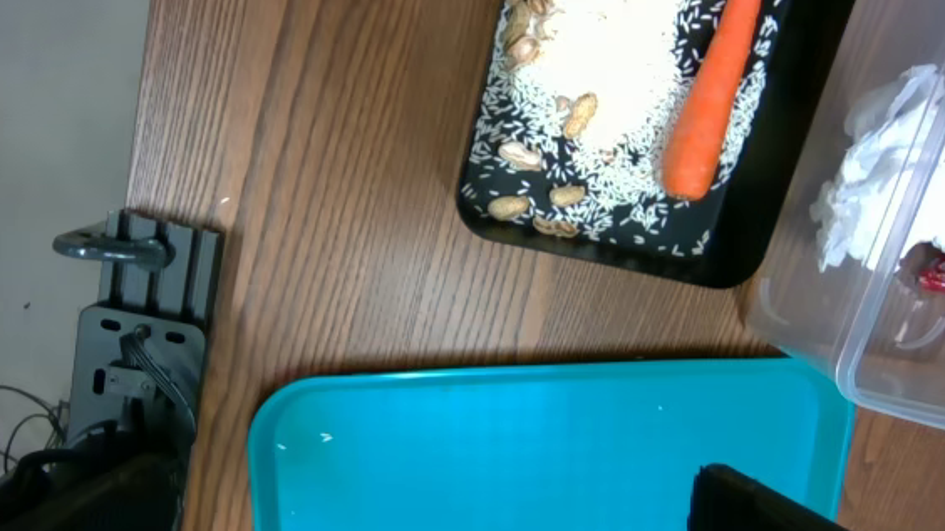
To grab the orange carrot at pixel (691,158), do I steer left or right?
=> right
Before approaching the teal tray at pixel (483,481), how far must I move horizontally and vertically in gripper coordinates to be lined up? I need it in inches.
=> right by 1.3 inches, down by 8.3 inches
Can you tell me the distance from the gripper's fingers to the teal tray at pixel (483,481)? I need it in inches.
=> approximately 11.8 inches
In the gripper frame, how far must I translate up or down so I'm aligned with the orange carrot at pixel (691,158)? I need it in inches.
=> up by 0.2 inches
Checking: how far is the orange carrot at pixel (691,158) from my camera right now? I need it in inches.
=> approximately 12.2 inches
